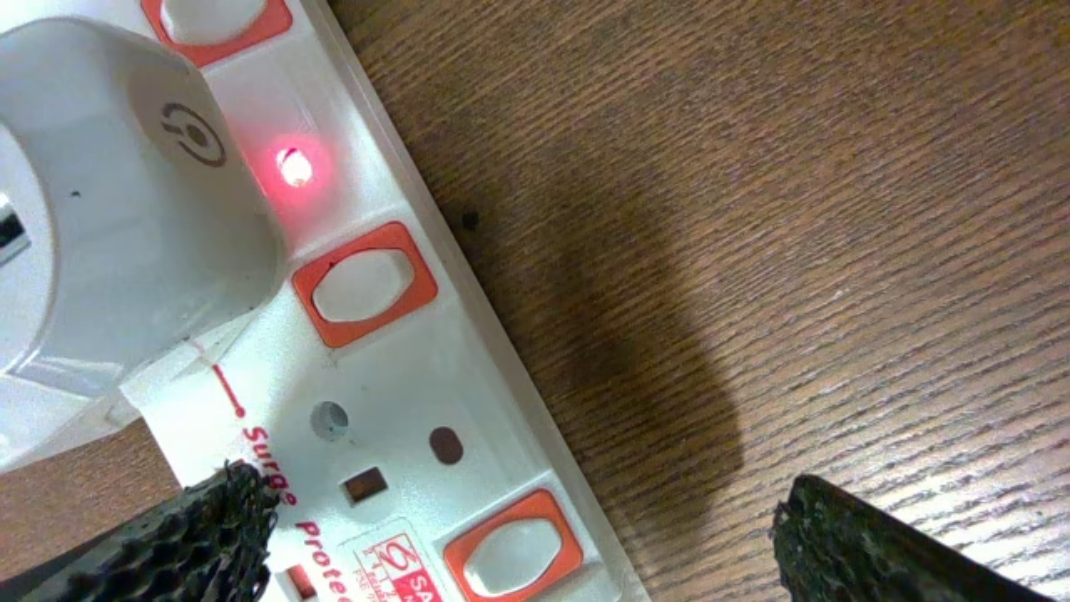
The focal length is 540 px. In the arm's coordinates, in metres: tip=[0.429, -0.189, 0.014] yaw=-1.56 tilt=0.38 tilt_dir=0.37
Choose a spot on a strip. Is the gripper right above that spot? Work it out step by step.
Strip: at (385, 452)
Where the gripper would land: (530, 495)
Gap right in the picture ~ -0.025 m
Gap up in the picture ~ 0.007 m
Picture right, in the arm's axes = (cos(yaw), sin(yaw)) = (cos(-1.56), sin(-1.56)) = (0.011, -1.000)
Picture up, in the arm's axes = (-sin(yaw), cos(yaw)) = (1.000, 0.011)
Move = gap right * picture right + gap up * picture up = -0.025 * (0.011, -1.000) + 0.007 * (1.000, 0.011) = (0.007, 0.025) m
Target = tip + move = (0.429, -0.189) + (0.007, 0.025) = (0.436, -0.164) m
Length of the move = sqrt(0.007**2 + 0.025**2) = 0.026 m
Lined up (within 0.02 m)? 0.026 >= 0.02, so no
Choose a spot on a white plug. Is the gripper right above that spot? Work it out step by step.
White plug: at (116, 251)
Where the gripper would land: (530, 495)
Gap right in the picture ~ -0.046 m
Gap up in the picture ~ 0.042 m
Picture right, in the arm's axes = (cos(yaw), sin(yaw)) = (cos(-1.56), sin(-1.56)) = (0.011, -1.000)
Picture up, in the arm's axes = (-sin(yaw), cos(yaw)) = (1.000, 0.011)
Move = gap right * picture right + gap up * picture up = -0.046 * (0.011, -1.000) + 0.042 * (1.000, 0.011) = (0.041, 0.046) m
Target = tip + move = (0.429, -0.189) + (0.041, 0.046) = (0.470, -0.143) m
Length of the move = sqrt(0.041**2 + 0.046**2) = 0.062 m
Lined up (within 0.02 m)? 0.062 >= 0.02, so no
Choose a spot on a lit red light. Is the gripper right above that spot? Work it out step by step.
Lit red light: at (296, 164)
Where the gripper would land: (530, 495)
Gap right in the picture ~ -0.040 m
Gap up in the picture ~ 0.057 m
Picture right, in the arm's axes = (cos(yaw), sin(yaw)) = (cos(-1.56), sin(-1.56)) = (0.011, -1.000)
Picture up, in the arm's axes = (-sin(yaw), cos(yaw)) = (1.000, 0.011)
Move = gap right * picture right + gap up * picture up = -0.040 * (0.011, -1.000) + 0.057 * (1.000, 0.011) = (0.057, 0.041) m
Target = tip + move = (0.429, -0.189) + (0.057, 0.041) = (0.486, -0.148) m
Length of the move = sqrt(0.057**2 + 0.041**2) = 0.070 m
Lined up (within 0.02 m)? 0.070 >= 0.02, so no
